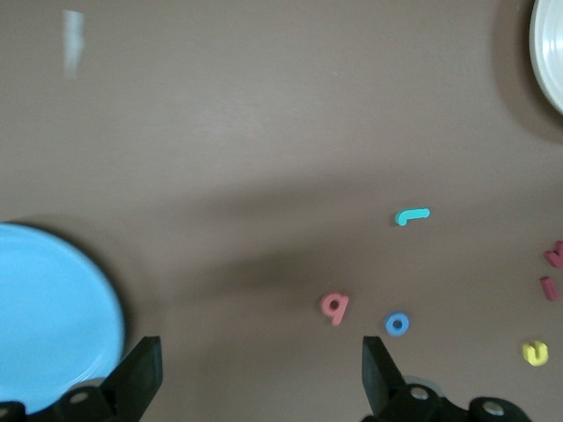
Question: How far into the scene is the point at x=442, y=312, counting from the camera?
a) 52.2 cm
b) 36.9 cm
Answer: b) 36.9 cm

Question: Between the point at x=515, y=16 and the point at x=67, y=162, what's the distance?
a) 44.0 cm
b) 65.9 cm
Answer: a) 44.0 cm

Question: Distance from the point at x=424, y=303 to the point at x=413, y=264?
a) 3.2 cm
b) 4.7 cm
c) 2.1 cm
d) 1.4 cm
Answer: b) 4.7 cm

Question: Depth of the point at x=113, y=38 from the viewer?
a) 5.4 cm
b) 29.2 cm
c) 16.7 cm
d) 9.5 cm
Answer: b) 29.2 cm

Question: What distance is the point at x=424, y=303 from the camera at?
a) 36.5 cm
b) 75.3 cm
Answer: a) 36.5 cm

